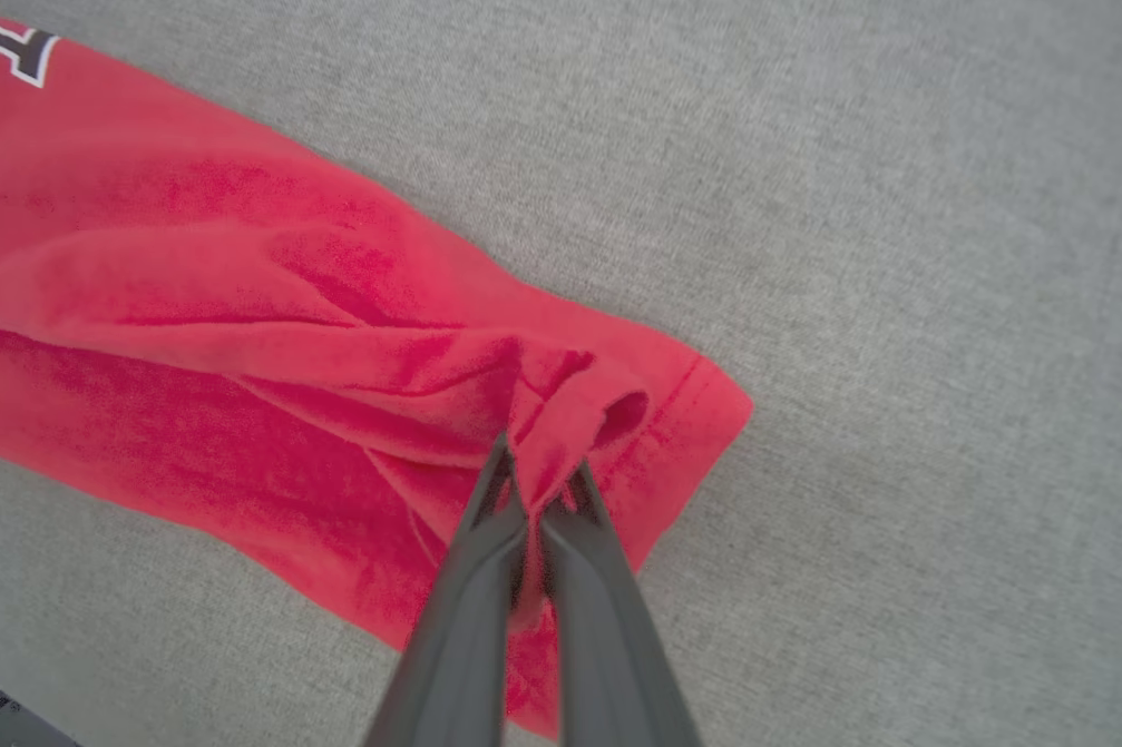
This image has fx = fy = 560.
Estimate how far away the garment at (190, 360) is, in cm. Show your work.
Actual span ≈ 10.9 cm
Edges: (121, 504), (295, 144)
Apparent span = √((295 - 121)² + (504 - 144)²) = 400 px
Depth = focal length × actual span / apparent span = 560 × 10.9 / 400 = 15.3 cm
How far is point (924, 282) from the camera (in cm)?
15.3
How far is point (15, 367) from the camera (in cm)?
15.2
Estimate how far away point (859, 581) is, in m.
0.14
